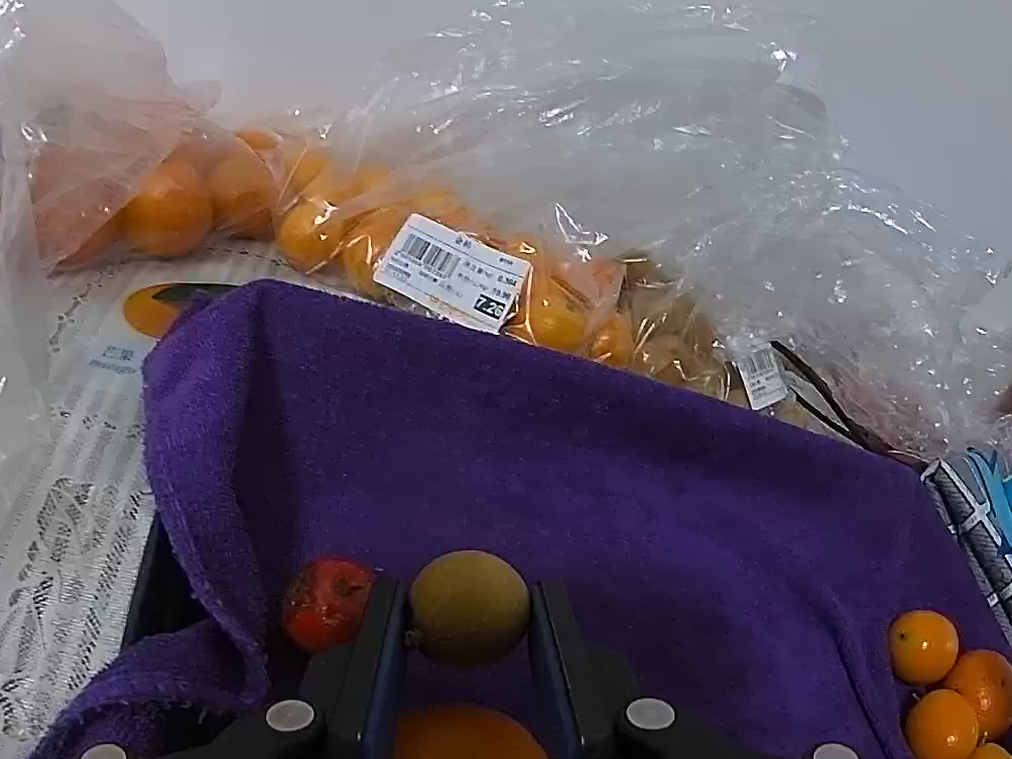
<question>Locate a small red fruit with one point. (Use skip if it's out of view.)</question>
<answer>column 327, row 603</answer>
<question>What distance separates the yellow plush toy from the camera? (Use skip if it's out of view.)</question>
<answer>skip</answer>
<question>Does the small brownish-green fruit fit in 1 cm of space side to side? Answer yes or no. (Use skip if it's out of view.)</question>
<answer>no</answer>
<question>Locate a purple towel with one point. (Use skip if it's out of view.)</question>
<answer>column 579, row 467</answer>
